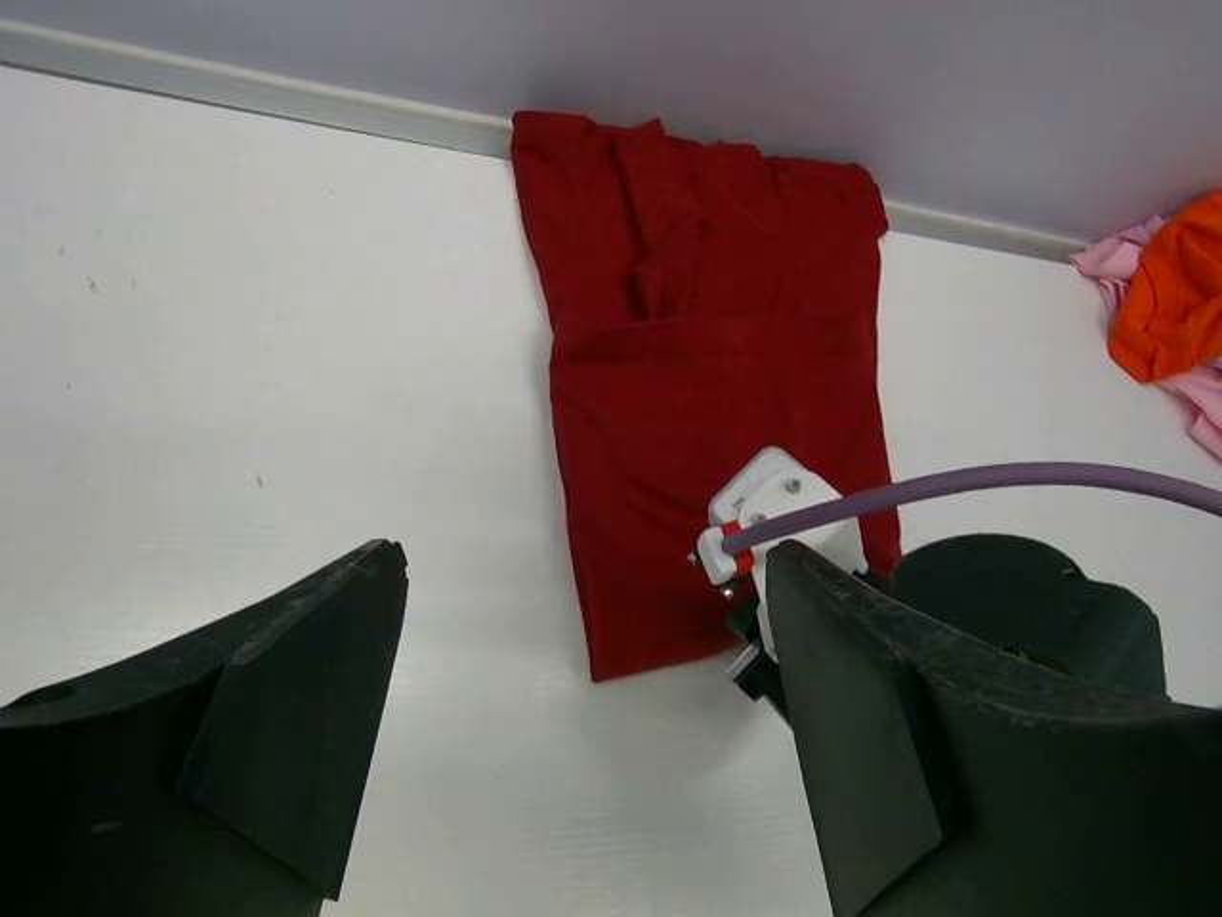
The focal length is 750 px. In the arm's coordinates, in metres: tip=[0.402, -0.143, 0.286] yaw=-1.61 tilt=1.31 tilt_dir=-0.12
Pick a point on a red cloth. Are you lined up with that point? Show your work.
Red cloth: pixel (711, 272)
Going straight down, the gripper lands at: (454, 699)
Offset right in the image ≈ 0.150 m
Offset up in the image ≈ 0.285 m
Image right, in the arm's axes = (cos(yaw), sin(yaw)) = (cos(-1.61), sin(-1.61)) = (-0.039, -0.999)
Image up, in the arm's axes = (-sin(yaw), cos(yaw)) = (0.999, -0.039)
Move = offset right * image right + offset up * image up = 0.150 * (-0.039, -0.999) + 0.285 * (0.999, -0.039) = (0.279, -0.161) m
Goal = tip + move = (0.402, -0.143) + (0.279, -0.161) = (0.681, -0.304) m
Length of the move = sqrt(0.279^2 + (-0.161)^2) = 0.322 m
Lined up (within 0.02 m)? 0.322 >= 0.02, so no
